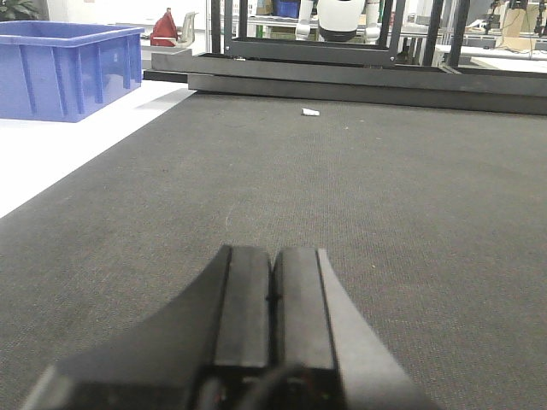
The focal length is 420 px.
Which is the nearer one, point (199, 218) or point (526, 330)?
point (526, 330)

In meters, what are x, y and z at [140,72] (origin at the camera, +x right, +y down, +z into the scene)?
(-0.354, -0.328, 1.219)

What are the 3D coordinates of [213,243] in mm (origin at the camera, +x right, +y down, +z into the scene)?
(-47, 54, 396)

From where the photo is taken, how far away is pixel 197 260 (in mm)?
367

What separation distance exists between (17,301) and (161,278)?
0.10 m

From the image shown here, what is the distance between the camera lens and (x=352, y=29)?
2533mm

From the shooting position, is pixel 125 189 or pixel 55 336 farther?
pixel 125 189

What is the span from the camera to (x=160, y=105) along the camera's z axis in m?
1.01

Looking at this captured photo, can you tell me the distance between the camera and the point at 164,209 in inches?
17.97

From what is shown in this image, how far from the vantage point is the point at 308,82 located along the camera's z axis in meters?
0.99

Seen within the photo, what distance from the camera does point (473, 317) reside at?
31.4cm

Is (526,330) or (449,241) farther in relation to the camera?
(449,241)

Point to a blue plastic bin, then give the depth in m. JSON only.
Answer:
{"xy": [69, 69], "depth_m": 0.846}

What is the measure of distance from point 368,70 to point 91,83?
62.1cm

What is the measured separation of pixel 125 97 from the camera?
3.603 ft

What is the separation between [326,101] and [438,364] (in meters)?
0.78

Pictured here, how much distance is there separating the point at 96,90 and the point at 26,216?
1.951ft

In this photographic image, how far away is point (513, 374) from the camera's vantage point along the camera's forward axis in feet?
0.88
